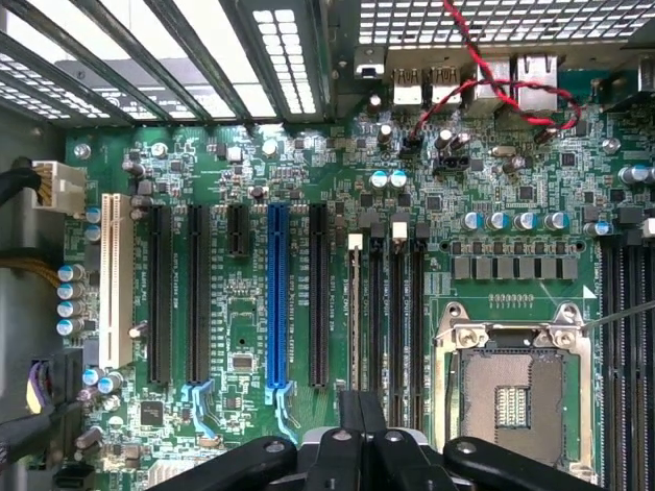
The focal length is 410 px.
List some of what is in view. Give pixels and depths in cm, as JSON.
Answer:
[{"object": "processor socket", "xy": [512, 382], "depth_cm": 20.1}, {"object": "ram", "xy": [355, 319], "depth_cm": 20.5}]

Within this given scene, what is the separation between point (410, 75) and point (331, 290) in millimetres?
111

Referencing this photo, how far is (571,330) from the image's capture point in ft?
0.651

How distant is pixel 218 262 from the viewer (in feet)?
0.697

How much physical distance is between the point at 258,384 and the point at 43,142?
167 millimetres

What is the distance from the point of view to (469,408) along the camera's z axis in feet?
0.661

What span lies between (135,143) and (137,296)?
81 mm

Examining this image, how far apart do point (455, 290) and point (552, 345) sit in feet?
0.179

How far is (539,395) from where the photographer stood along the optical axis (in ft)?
0.656

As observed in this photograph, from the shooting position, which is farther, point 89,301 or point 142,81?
point 89,301

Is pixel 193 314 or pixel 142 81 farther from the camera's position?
pixel 193 314

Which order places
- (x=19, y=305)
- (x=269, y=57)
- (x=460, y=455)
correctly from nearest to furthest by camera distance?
(x=460, y=455), (x=269, y=57), (x=19, y=305)

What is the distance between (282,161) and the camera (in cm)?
21.3

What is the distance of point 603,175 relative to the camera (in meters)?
0.204

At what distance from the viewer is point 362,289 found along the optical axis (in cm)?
20.7

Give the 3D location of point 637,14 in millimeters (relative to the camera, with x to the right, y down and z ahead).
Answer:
(116, -87, 154)

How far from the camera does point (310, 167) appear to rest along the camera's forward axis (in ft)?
0.696

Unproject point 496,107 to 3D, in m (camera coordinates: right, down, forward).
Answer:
(0.080, -0.065, 0.193)
